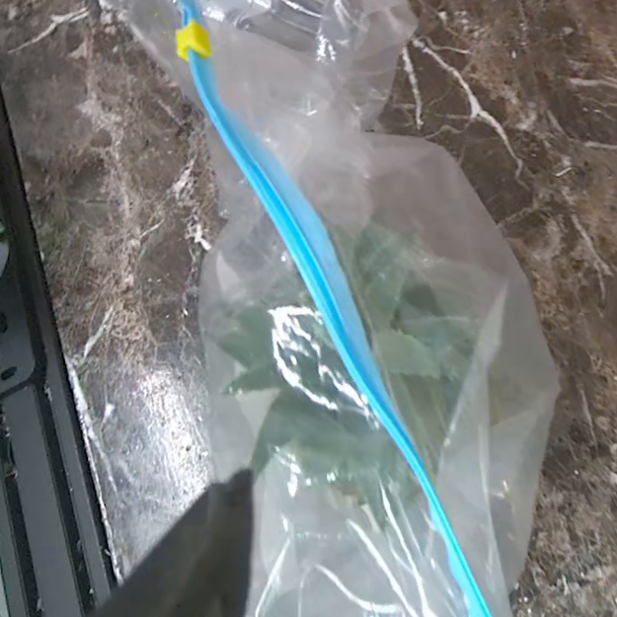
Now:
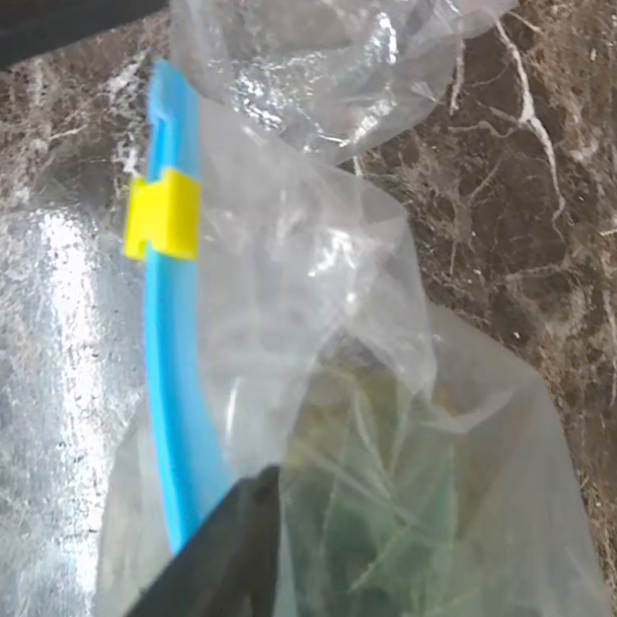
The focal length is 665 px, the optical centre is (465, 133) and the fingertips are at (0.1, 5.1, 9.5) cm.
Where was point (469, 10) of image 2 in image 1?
[371, 12]
